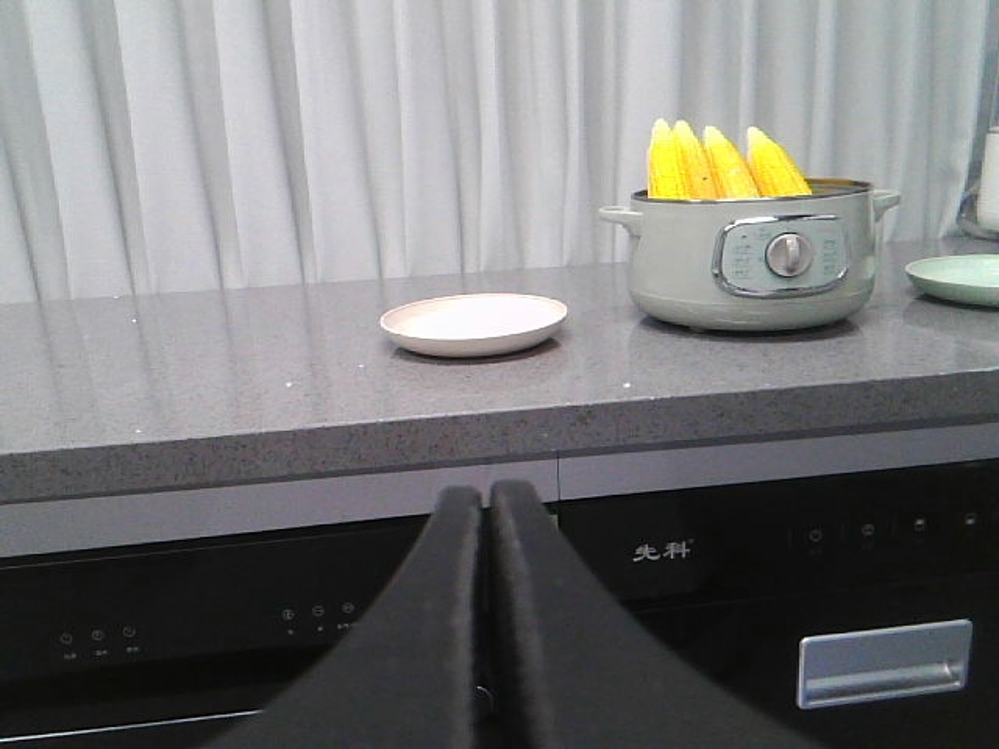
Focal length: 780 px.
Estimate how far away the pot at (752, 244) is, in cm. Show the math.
Real size: about 12.2 cm
Endpoints: (749, 198), (759, 329)
Apparent size = sqrt((759 - 749)^2 + (329 - 198)^2) = 131 px
Depth = focal length * real size / apparent size = 780 * 12.2 / 131 = 72.6 cm
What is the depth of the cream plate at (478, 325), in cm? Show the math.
Real size: about 18.7 cm
Endpoints: (381, 325), (561, 325)
Apparent size = 561 - 381 = 180 px
Depth = focal length * real size / apparent size = 780 * 18.7 / 180 = 81.0 cm
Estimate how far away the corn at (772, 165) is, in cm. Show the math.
Real size: about 4.1 cm
Endpoints: (755, 177), (787, 155)
Apparent size = sqrt((787 - 755)^2 + (177 - 155)^2) = 39 px
Depth = focal length * real size / apparent size = 780 * 4.1 / 39 = 82.0 cm
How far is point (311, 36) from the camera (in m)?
1.11
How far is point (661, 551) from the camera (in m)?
0.67
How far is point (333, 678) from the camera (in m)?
0.07
